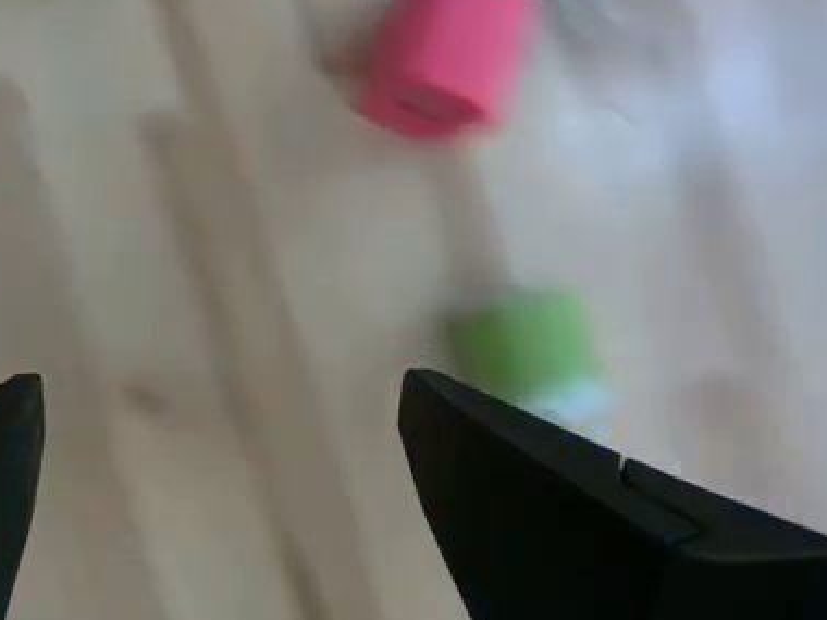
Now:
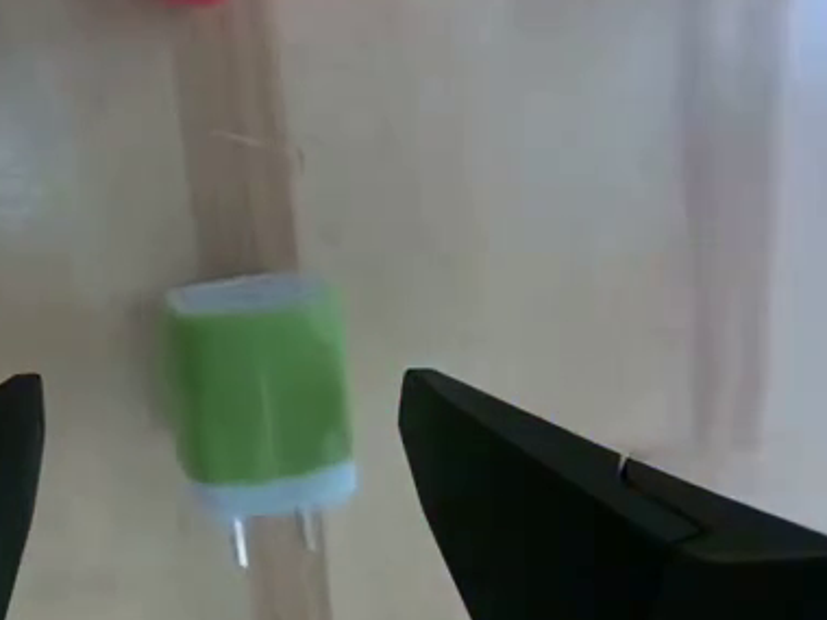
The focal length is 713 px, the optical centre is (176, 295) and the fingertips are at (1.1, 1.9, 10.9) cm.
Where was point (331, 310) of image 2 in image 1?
[565, 302]
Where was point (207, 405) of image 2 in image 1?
[506, 364]
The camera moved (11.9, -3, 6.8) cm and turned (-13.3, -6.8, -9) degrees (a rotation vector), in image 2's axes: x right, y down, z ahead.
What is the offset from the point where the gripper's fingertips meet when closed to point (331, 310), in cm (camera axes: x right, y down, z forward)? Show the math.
Same point in image 1: (565, 302)
Lens distortion: small
With the camera's turn undone = (565, 302) rotated by (13.3, 6.8, 9) degrees = (697, 203)
Disparity in x = 697 − 331 = 366 px
Pixels from centre = 697 − 176 = 521 px
Depth = (focal length × move right − pixels from centre × move ahead) / disparity = (713 × 11.9 − 521 × 6.8) / 366 = (8484.7 − 3542.8) / 366 = 4941.9 / 366 = 13.5 cm
Right of the camera = (x − centre x) × depth / focal length = (331 − 176) × 13.5 / 713 = 2.9 cm
Down from the camera = (y − centre y) × depth / focal length = (310 − 295) × 13.5 / 713 = 0.3 cm
Offset = (right, down, depth) − fingertips = (2.9, 0.3, 13.5) − (1.1, 1.9, 10.9) = (1.8, -1.6, 2.6) cm
Between the fingers? no
